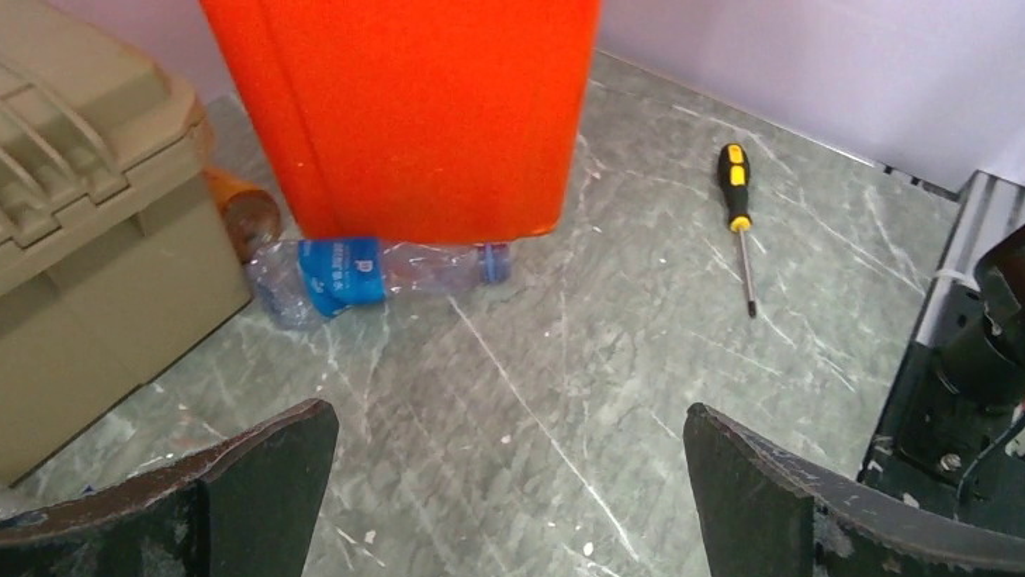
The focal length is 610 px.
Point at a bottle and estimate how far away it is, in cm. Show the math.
Location: (312, 275)
Endpoints: (252, 286), (509, 275)
Apparent size = sqrt((509 - 252)**2 + (286 - 275)**2) = 257 px
Physical size ~ 20.0 cm
Distance from the camera = focal length * physical size / apparent size = 610 * 20.0 / 257 = 47.5 cm
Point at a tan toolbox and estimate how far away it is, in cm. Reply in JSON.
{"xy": [89, 268], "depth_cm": 34.8}
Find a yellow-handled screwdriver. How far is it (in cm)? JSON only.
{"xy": [730, 162], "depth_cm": 58.4}
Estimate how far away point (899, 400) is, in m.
0.467
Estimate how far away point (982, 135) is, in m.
0.614
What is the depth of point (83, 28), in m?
0.324
